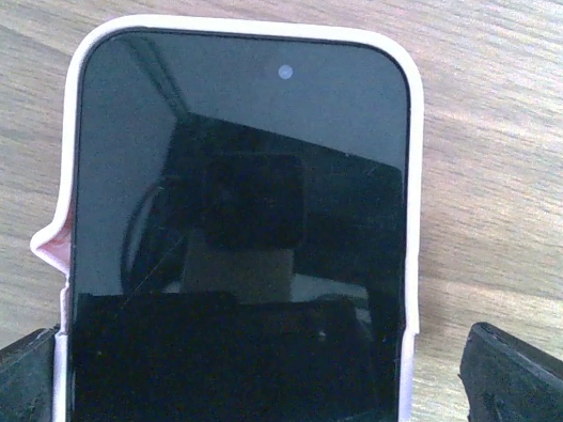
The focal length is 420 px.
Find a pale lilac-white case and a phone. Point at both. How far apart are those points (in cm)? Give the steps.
Pale lilac-white case: pixel (50, 243), depth ~ 9.5 cm
Phone: pixel (233, 232), depth ~ 9.2 cm
Difference in the image plane ~ 4.2 cm
Depth difference = 9.5 - 9.2 = 0.3 cm
Straight-line distance = sqrt(difference in the image plane**2 + depth difference**2) = sqrt(4.2**2 + 0.3**2) = 4.2 cm
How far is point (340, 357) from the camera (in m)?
0.094
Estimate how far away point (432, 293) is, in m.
0.104
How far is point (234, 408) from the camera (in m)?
0.091
